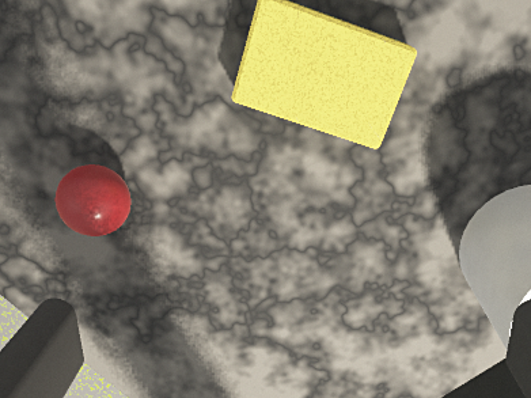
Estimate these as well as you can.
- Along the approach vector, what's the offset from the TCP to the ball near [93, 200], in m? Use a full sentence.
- The forward distance from the fingertips along the tool axis to the ball near [93, 200] is 0.229 m.
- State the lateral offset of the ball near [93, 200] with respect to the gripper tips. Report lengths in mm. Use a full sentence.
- The left-right offset of the ball near [93, 200] with respect to the end effector is 115 mm left.
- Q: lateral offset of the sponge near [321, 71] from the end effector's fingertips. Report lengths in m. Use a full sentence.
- Relative to the jaws, the side-to-side position of the sponge near [321, 71] is 0.014 m right.
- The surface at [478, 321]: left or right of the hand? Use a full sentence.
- Relative to my fingers, the surface at [478, 321] is on my right.
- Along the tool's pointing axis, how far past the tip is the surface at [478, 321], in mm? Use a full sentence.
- The remaining forward travel before the fingers are even with the surface at [478, 321] is 274 mm.
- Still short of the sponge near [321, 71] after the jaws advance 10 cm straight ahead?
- yes
